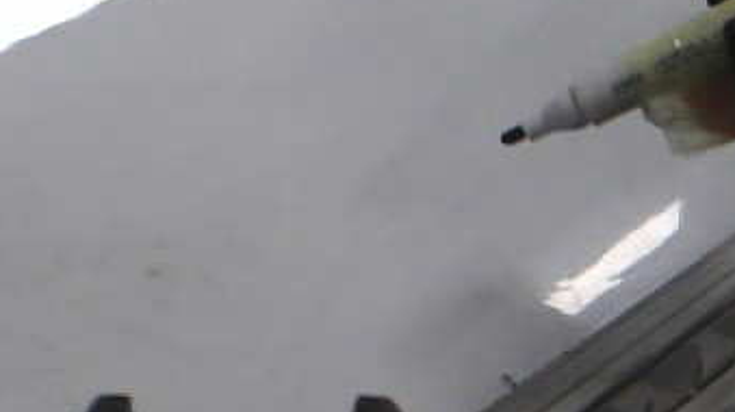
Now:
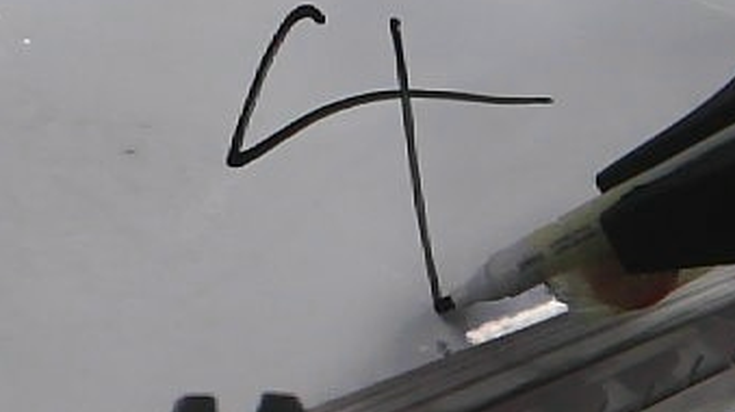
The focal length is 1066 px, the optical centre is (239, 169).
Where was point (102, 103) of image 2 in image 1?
[117, 229]
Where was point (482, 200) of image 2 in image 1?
[514, 221]
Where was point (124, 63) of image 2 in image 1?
[130, 185]
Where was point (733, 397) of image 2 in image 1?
out of view
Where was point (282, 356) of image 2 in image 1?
out of view
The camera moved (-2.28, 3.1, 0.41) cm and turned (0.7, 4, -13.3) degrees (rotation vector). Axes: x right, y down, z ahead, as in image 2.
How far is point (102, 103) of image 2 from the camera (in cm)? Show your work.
Same point in image 1: (117, 229)
Lens distortion: small
Without the rotation = (117, 229) rotated by (-0.7, -4, 13.3) degrees = (29, 204)
Shift in y = 204 - 103 = 101 px
Pixels from centre = 204 - 169 = 35 px
Depth = (focal length * move down - pixels from centre * move ahead) / shift = (1066 * 3.1 - 35 * 0.41) / 101 = (3304.6 - 14.35) / 101 = 3290.25 / 101 = 32.6 cm
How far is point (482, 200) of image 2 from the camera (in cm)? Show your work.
Same point in image 1: (514, 221)
Lens distortion: small
Without the rotation = (514, 221) rotated by (-0.7, -4, 13.3) degrees = (416, 286)
Shift in y = 286 - 200 = 86 px
Pixels from centre = 286 - 169 = 117 px
Depth = (focal length * move down - pixels from centre * move ahead) / shift = (1066 * 3.1 - 117 * 0.41) / 86 = (3304.6 - 47.97) / 86 = 3256.63 / 86 = 37.9 cm
